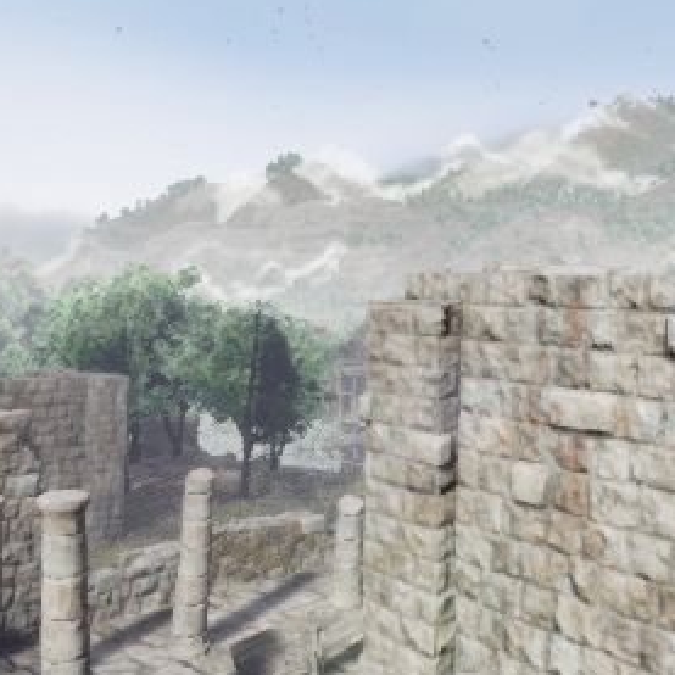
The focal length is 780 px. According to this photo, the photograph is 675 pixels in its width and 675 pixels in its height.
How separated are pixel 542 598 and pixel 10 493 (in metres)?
11.5

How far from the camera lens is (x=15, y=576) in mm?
16414

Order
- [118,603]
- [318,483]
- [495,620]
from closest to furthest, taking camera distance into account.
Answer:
[495,620]
[118,603]
[318,483]

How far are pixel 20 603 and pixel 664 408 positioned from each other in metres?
13.7

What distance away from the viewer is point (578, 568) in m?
7.80

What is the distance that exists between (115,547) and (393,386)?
22.2 meters

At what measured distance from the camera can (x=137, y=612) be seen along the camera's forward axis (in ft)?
58.8

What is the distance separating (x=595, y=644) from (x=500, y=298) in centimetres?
361

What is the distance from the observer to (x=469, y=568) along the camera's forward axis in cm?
897

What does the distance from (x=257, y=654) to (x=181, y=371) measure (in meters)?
21.8

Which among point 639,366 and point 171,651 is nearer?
point 639,366

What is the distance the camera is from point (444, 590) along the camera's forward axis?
9.06 metres

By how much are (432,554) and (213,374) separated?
90.5 ft

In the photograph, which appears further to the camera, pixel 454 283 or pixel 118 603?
pixel 118 603

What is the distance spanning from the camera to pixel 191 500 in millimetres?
15612

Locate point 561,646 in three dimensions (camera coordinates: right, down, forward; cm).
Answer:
(233, 313, 798)

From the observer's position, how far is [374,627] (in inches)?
389

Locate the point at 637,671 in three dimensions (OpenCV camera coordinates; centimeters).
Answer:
(286, 314, 731)

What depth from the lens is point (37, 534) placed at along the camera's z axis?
16598 millimetres

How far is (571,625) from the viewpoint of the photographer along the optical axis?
310 inches

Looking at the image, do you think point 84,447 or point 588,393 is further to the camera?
point 84,447

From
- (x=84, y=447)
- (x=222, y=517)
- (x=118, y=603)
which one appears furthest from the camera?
(x=222, y=517)

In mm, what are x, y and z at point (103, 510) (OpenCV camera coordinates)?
(-7864, 5946, 29787)
